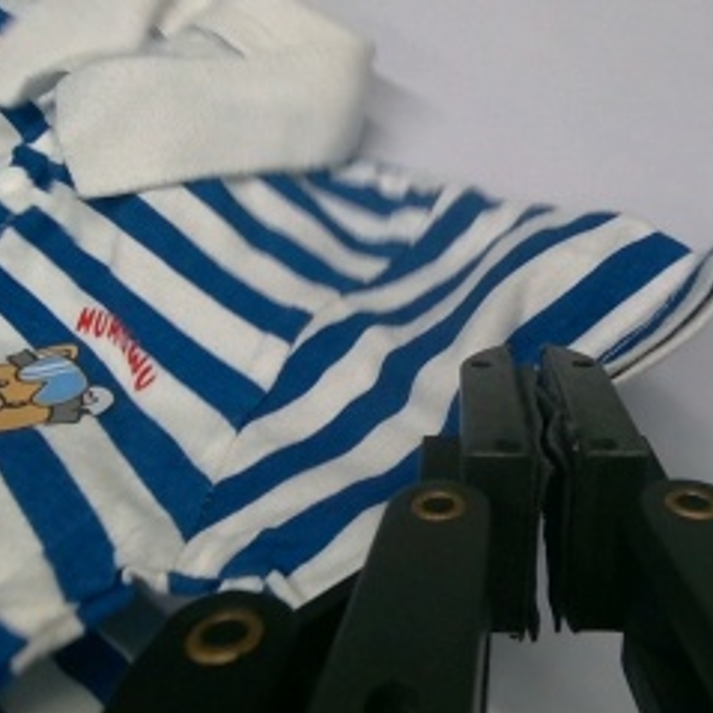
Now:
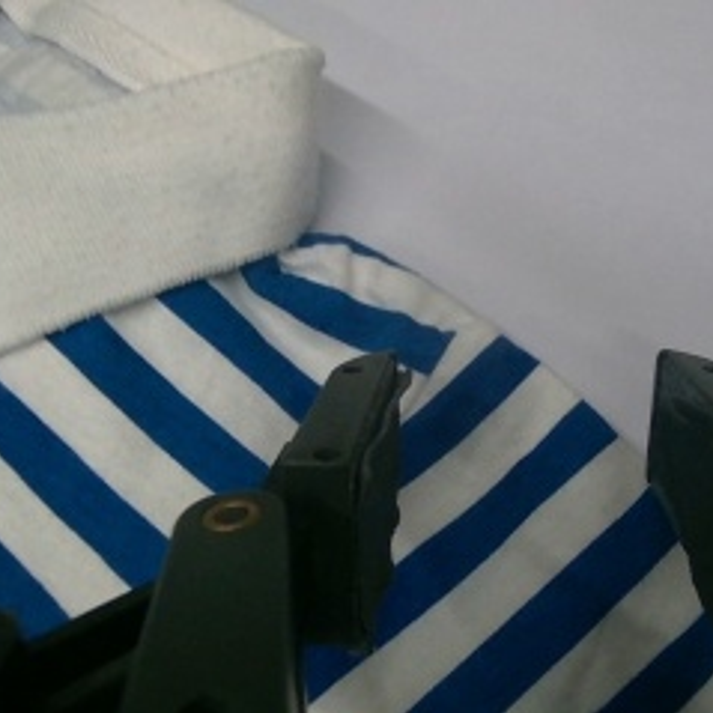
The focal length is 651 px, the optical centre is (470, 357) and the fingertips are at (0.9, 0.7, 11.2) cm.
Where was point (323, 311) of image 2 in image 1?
[359, 199]
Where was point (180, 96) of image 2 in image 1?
[283, 60]
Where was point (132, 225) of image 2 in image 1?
[244, 130]
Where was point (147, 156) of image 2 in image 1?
[258, 92]
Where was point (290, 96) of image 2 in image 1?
[352, 67]
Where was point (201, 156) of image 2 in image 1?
[291, 96]
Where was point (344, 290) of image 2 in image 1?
[374, 191]
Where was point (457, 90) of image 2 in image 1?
[462, 80]
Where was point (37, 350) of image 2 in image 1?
[175, 191]
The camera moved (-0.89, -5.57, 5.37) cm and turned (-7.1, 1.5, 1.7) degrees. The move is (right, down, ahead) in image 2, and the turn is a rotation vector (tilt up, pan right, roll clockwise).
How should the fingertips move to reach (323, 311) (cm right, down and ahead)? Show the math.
Match in image 1: (359, 199)
Lens distortion: small
With the camera's turn undone = (359, 199) rotated by (7.1, -1.5, -1.7) degrees = (331, 113)
Shift in y = 113 - 311 = -198 px
Pixels from centre = 113 - 357 = -244 px
Depth = (focal length * move down - pixels from centre * move ahead) / shift = (651 * (-5.57) - (-244) * 5.37) / (-198) = (-3626.07 - (-1310.28)) / (-198) = -2315.79 / (-198) = 11.7 cm
Right of the camera = (x - centre x) * depth / focal length = (323 - 470) * 11.7 / 651 = -2.6 cm
Down from the camera = (y - centre y) * depth / focal length = (311 - 357) * 11.7 / 651 = -0.8 cm
From the fingertips = (right, down, depth) - fingertips = (-2.6, -0.8, 11.7) - (0.9, 0.7, 11.2) = (-3.5, -1.5, 0.5) cm
Would closing now pinch that exact spot? maybe
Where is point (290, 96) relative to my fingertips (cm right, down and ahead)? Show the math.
Match in image 1: (352, 67)
Lens distortion: small
With the camera's turn undone = (352, 67) rotated by (7.1, -1.5, -1.7) degrees = (315, -34)
Shift in y = -34 - 96 = -130 px
Pixels from centre = -34 - 357 = -391 px
Depth = (focal length * move down - pixels from centre * move ahead) / shift = (651 * (-5.57) - (-391) * 5.37) / (-130) = (-3626.07 - (-2099.67)) / (-130) = -1526.4 / (-130) = 11.7 cm
Right of the camera = (x - centre x) * depth / focal length = (290 - 470) * 11.7 / 651 = -3.2 cm
Down from the camera = (y - centre y) * depth / focal length = (96 - 357) * 11.7 / 651 = -4.7 cm
From the fingertips = (right, down, depth) - fingertips = (-3.2, -4.7, 11.7) - (0.9, 0.7, 11.2) = (-4.1, -5.4, 0.5) cm
Would closing now pinch that exact spot? no
